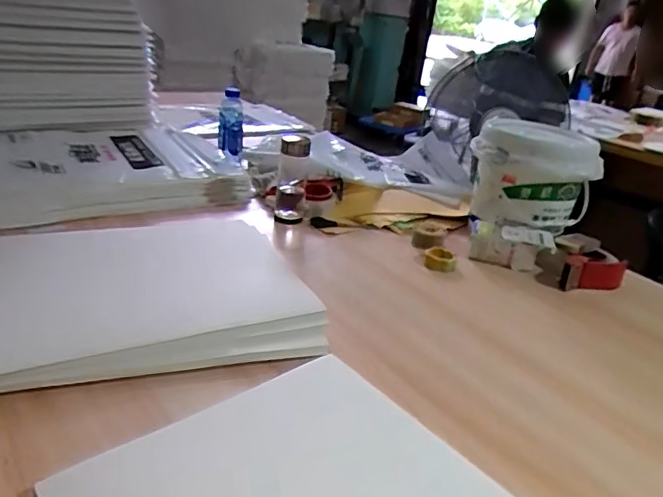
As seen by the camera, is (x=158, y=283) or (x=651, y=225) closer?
(x=158, y=283)

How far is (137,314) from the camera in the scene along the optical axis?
41.22 inches

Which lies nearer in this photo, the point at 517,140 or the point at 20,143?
the point at 517,140

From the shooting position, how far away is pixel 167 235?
101.2cm

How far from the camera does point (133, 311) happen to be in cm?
104.2

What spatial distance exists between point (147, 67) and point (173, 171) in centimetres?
45.2

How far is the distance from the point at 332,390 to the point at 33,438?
331 millimetres

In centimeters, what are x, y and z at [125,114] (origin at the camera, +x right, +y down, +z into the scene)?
(-59.2, -38.5, 149.2)

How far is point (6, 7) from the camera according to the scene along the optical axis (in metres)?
1.147

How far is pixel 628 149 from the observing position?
7.521 ft

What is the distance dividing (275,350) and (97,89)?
1.073 meters

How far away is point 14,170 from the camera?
1.087 meters

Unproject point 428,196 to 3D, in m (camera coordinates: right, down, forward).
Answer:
(0.256, -0.139, 1.361)

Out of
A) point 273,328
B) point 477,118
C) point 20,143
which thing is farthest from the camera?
point 477,118

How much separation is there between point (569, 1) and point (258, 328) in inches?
83.91

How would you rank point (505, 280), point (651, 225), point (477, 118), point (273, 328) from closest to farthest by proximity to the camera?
1. point (273, 328)
2. point (505, 280)
3. point (477, 118)
4. point (651, 225)

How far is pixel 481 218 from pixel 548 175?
0.168 meters

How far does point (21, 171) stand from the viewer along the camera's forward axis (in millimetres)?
1092

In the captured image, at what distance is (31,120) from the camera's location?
1349mm

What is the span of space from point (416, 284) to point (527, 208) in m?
0.342

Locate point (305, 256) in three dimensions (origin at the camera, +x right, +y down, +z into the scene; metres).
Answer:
(-0.053, 0.016, 1.049)

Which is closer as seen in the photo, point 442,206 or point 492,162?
point 492,162

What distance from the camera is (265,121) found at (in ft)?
6.216
